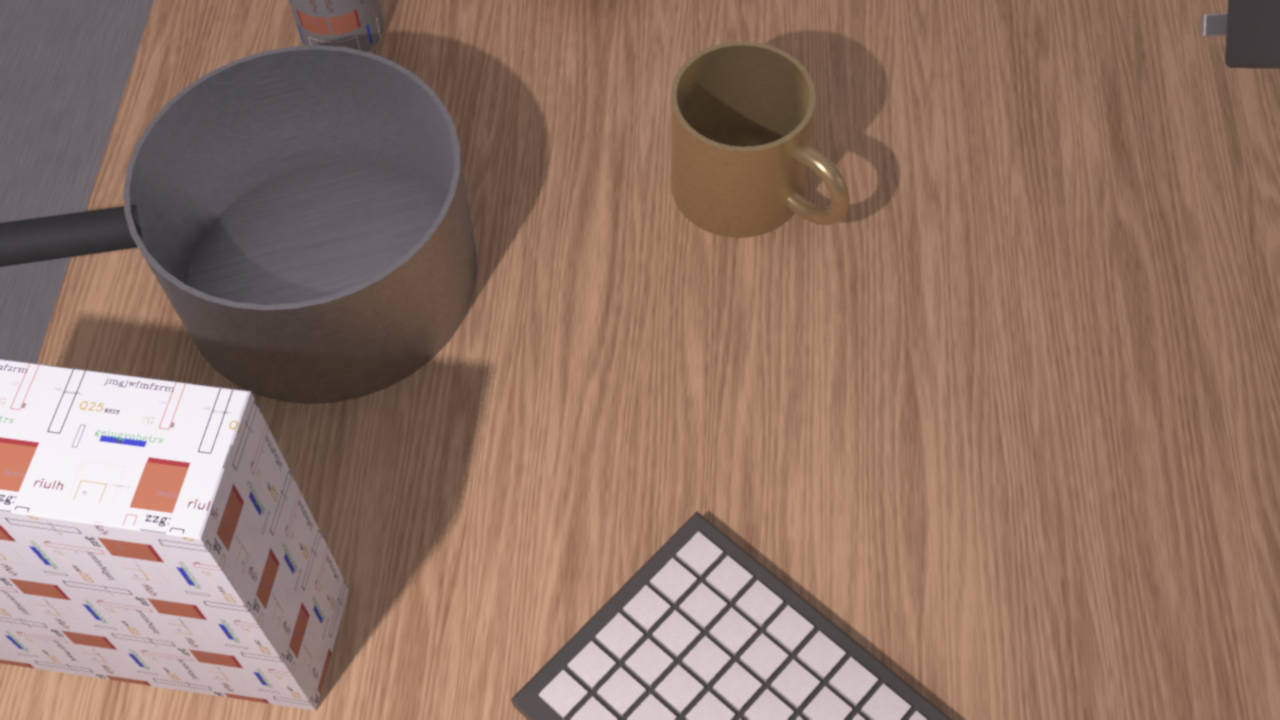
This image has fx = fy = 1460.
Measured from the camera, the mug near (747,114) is 85 cm away.
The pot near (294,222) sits 83 cm from the camera.
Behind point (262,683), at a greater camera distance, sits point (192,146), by 13 cm.
